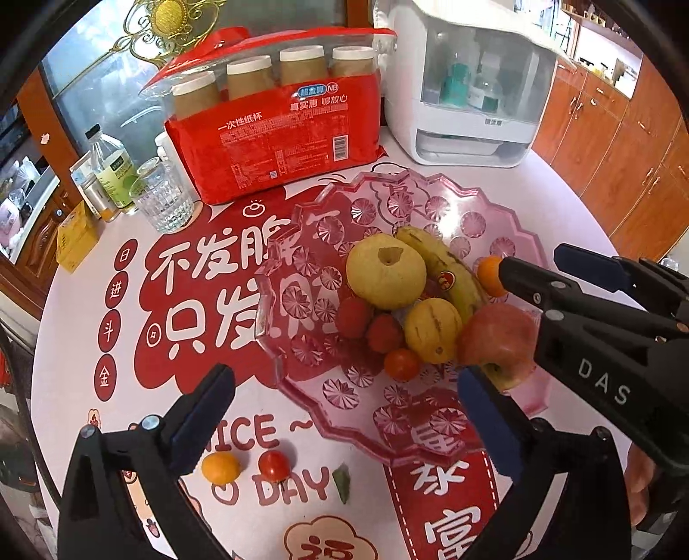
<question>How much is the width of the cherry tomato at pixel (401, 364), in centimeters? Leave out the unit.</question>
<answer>2.9</answer>
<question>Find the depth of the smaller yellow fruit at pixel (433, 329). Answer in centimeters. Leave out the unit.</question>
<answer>19.0</answer>
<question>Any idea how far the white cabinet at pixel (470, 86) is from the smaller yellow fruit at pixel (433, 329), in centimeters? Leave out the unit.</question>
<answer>33.8</answer>
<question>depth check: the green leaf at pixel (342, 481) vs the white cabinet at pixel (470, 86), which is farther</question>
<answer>white cabinet</answer>
